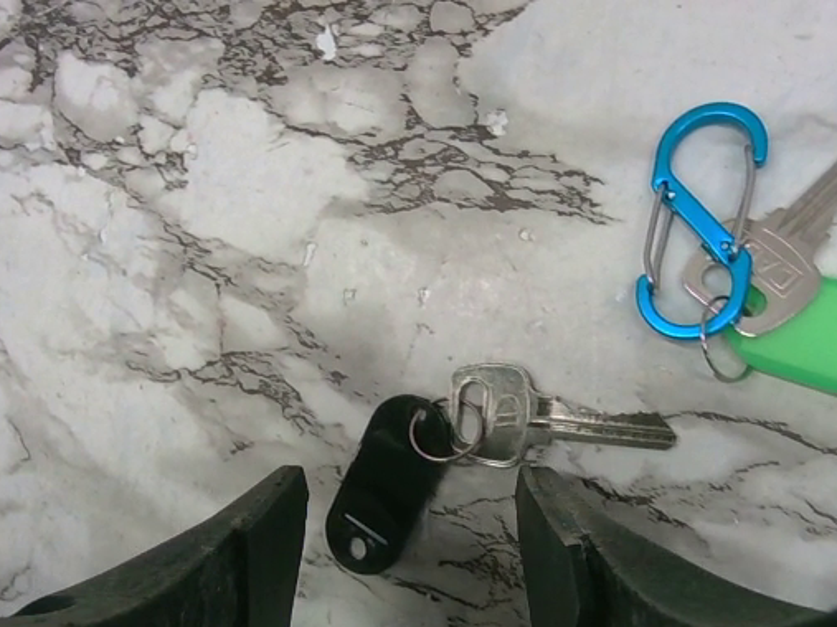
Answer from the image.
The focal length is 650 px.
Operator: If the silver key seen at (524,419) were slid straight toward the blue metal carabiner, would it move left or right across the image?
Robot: right
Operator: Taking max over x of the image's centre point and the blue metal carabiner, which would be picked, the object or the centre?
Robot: the object
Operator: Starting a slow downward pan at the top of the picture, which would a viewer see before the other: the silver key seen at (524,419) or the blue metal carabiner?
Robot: the blue metal carabiner
